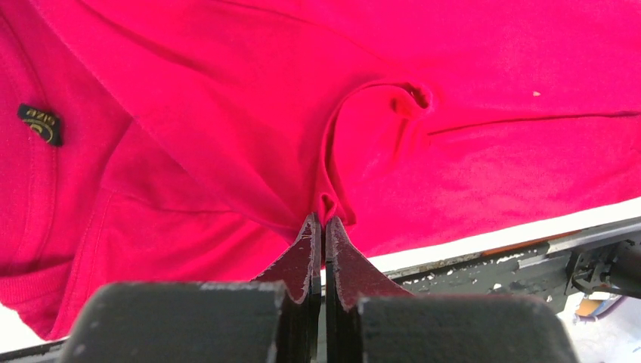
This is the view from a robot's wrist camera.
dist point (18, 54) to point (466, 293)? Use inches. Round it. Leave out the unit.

15

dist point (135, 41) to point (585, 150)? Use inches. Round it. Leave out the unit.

16

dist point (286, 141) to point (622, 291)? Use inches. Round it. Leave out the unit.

20

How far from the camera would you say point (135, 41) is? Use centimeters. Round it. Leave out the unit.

15

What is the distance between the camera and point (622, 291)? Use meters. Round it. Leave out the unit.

0.42

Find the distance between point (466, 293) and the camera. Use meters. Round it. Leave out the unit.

0.34

